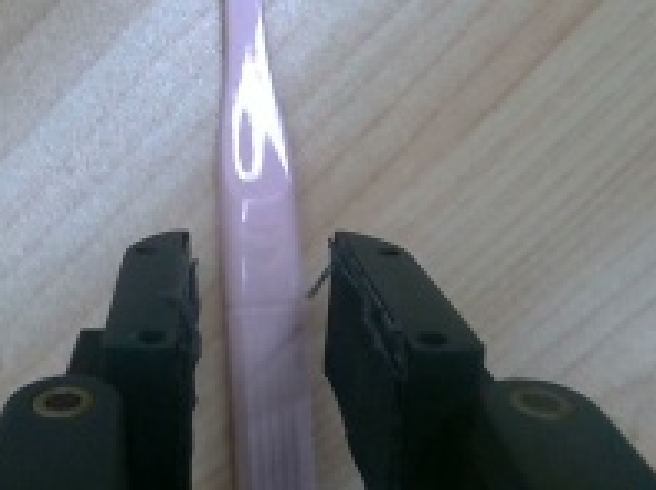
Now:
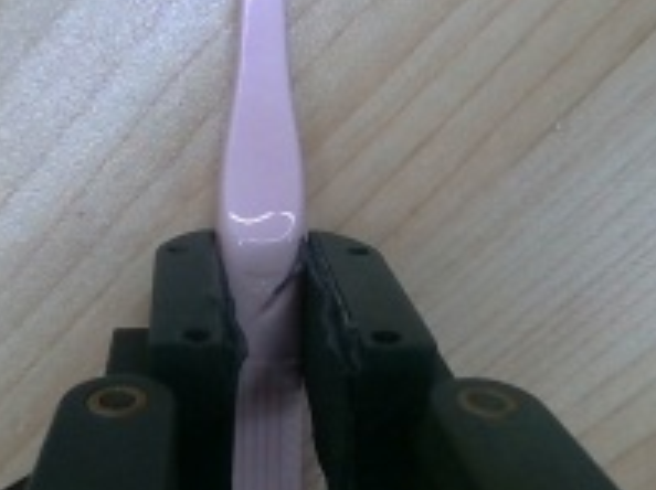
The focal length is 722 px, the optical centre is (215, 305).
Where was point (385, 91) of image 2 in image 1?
[347, 72]
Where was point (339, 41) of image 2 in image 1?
[305, 29]
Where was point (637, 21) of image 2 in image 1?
[561, 21]
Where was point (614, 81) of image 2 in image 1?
[546, 70]
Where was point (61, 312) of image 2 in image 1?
[48, 265]
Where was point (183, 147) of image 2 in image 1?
[166, 116]
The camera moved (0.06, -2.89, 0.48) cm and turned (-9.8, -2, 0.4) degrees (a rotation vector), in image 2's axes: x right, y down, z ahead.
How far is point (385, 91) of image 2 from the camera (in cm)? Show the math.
Same point in image 1: (347, 72)
Lens distortion: small
Corrected for the turn = (347, 72) rotated by (9.8, 2, -0.4) degrees = (382, -77)
Parallax in y = -77 - 91 = -168 px
Pixels from centre = -77 - 305 = -382 px
Depth = (focal length * move down - pixels from centre * move ahead) / parallax = (722 * (-2.89) - (-382) * 0.48) / (-168) = (-2086.58 - (-183.36)) / (-168) = -1903.22 / (-168) = 11.3 cm
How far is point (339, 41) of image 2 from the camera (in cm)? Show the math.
Same point in image 1: (305, 29)
Lens distortion: small
Corrected for the turn = (305, 29) rotated by (9.8, 2, -0.4) degrees = (337, -127)
Parallax in y = -127 - 41 = -168 px
Pixels from centre = -127 - 305 = -432 px
Depth = (focal length * move down - pixels from centre * move ahead) / parallax = (722 * (-2.89) - (-432) * 0.48) / (-168) = (-2086.58 - (-207.36)) / (-168) = -1879.22 / (-168) = 11.2 cm
